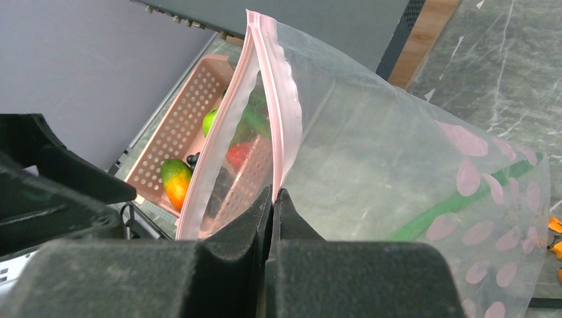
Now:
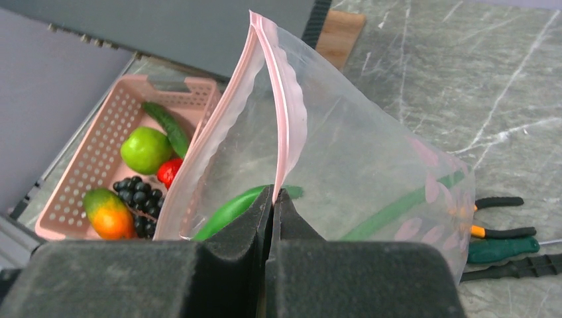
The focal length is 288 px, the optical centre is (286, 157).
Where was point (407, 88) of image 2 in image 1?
[507, 78]
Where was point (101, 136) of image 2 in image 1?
[182, 111]
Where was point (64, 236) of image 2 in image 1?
[143, 198]
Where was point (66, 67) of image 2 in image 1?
[155, 46]
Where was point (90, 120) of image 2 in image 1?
[173, 94]
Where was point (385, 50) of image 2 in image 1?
[482, 33]
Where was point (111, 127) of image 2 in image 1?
[191, 103]
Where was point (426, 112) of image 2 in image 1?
[529, 108]
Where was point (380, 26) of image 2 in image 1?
[479, 5]
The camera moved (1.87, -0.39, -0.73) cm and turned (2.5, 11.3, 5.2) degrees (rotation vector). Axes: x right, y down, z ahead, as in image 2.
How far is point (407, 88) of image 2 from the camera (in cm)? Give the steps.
In image 1: (507, 78)
Lens distortion: small
Corrected for the turn = (507, 78) rotated by (-2.5, -11.3, -5.2) degrees = (420, 85)
Disparity in x = 420 - 407 = 13 px
Pixels from centre = 420 - 286 = 134 px
Depth = (focal length * move right - pixels from centre * move ahead) / disparity = (288 * 1.87 - 134 * (-0.73)) / 13 = (538.56 - (-97.82)) / 13 = 636.38 / 13 = 49.0 cm
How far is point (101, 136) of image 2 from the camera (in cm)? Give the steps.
In image 1: (182, 111)
Lens distortion: small
Corrected for the turn = (182, 111) rotated by (-2.5, -11.3, -5.2) degrees = (109, 133)
Disparity in x = 109 - 101 = 8 px, too small to triangulate
Depth: about 50.3 cm
